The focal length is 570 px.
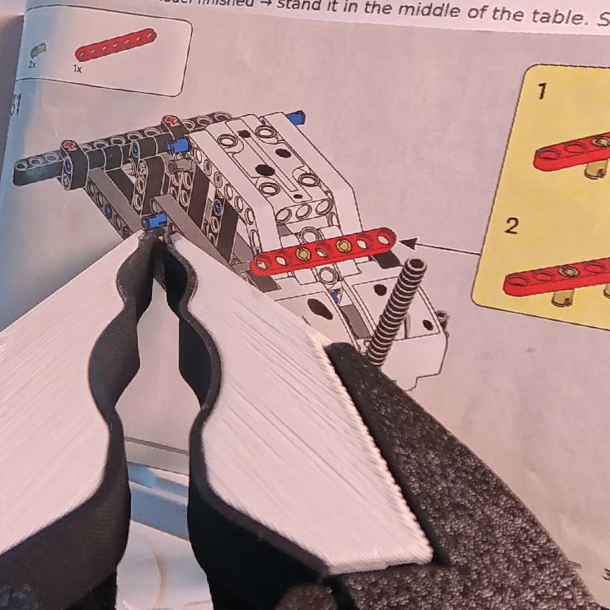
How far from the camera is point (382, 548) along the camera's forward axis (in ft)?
0.231

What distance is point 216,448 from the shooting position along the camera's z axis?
0.077m

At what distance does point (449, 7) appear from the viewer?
150 millimetres

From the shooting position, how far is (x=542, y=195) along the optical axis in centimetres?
14.6

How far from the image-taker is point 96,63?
142 millimetres

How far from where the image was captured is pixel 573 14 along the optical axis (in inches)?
5.81

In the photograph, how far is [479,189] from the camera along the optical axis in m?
0.146

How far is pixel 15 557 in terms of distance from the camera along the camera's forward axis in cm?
5.8
